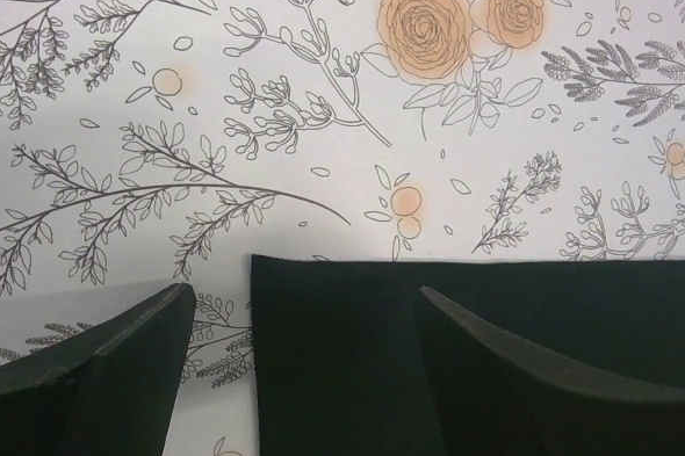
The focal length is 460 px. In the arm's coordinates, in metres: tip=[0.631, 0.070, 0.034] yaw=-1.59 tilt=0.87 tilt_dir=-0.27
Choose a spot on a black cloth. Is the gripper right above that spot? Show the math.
Black cloth: at (351, 444)
Going straight down, the gripper lands at: (290, 290)
Error right in the picture ≈ 0.025 m
Error up in the picture ≈ -0.060 m
Picture right, in the arm's axes = (cos(yaw), sin(yaw)) = (cos(-1.59), sin(-1.59)) = (-0.019, -1.000)
Picture up, in the arm's axes = (-sin(yaw), cos(yaw)) = (1.000, -0.019)
Move = error right * picture right + error up * picture up = 0.025 * (-0.019, -1.000) + (-0.060) * (1.000, -0.019) = (-0.060, -0.024) m
Goal = tip + move = (0.631, 0.070) + (-0.060, -0.024) = (0.571, 0.046) m
Distance to move = sqrt((-0.060)^2 + (-0.024)^2) = 0.065 m
Lined up (within 0.02 m)? 0.065 >= 0.02, so no
